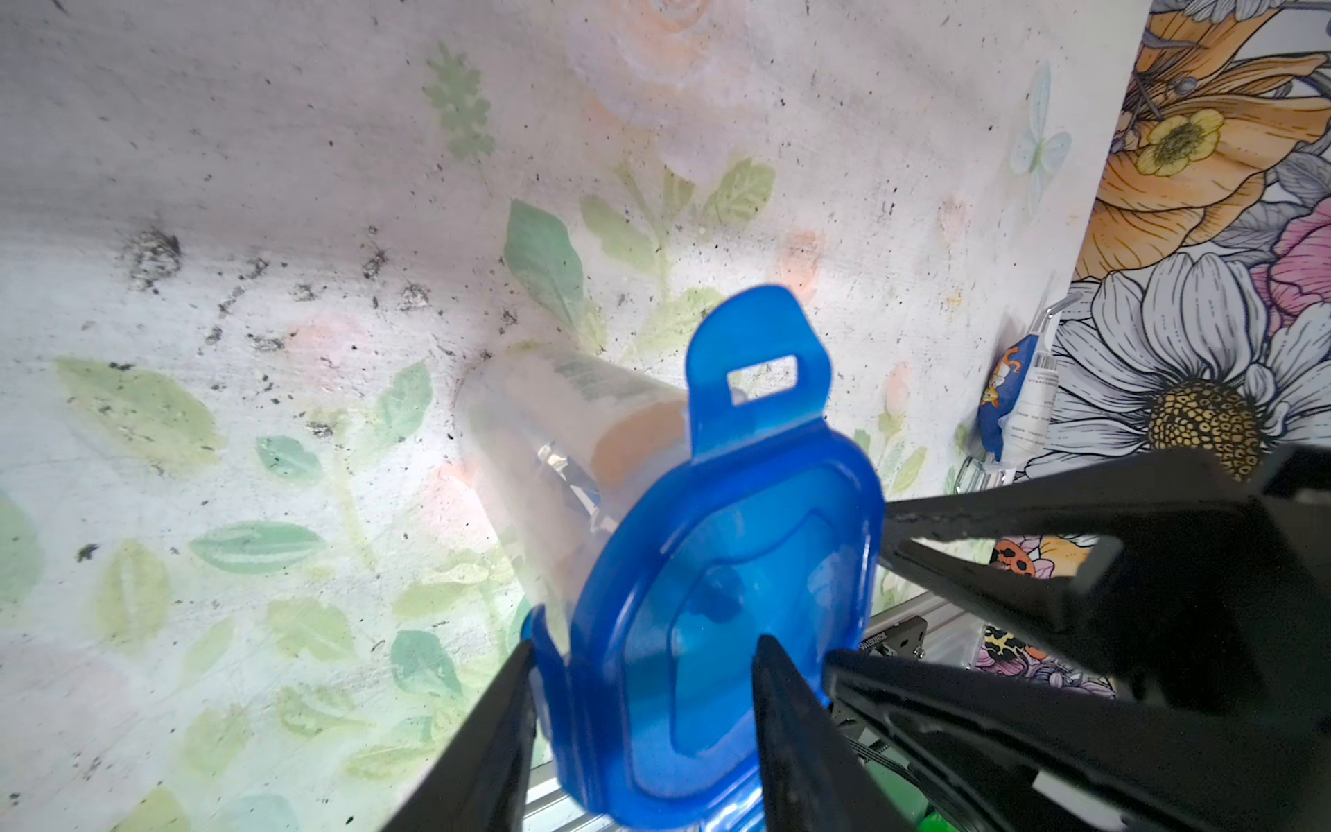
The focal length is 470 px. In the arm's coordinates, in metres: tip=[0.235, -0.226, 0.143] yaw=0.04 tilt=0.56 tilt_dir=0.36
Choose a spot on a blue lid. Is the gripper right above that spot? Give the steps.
Blue lid: at (719, 568)
Where the gripper would land: (651, 667)
Gap right in the image ≈ 0.014 m
Gap up in the image ≈ 0.019 m
Image right, in the arm's axes = (cos(yaw), sin(yaw)) = (cos(0.04), sin(0.04)) = (0.999, 0.040)
Image up, in the arm's axes = (-sin(yaw), cos(yaw)) = (-0.040, 0.999)
Move = gap right × image right + gap up × image up = 0.014 × (0.999, 0.040) + 0.019 × (-0.040, 0.999) = (0.013, 0.020) m
Target = tip + move = (0.235, -0.226) + (0.013, 0.020) = (0.248, -0.206) m
Length of the move = √(0.013² + 0.020²) = 0.024 m
Lined up (within 0.02 m)? 0.024 ≥ 0.02, so no
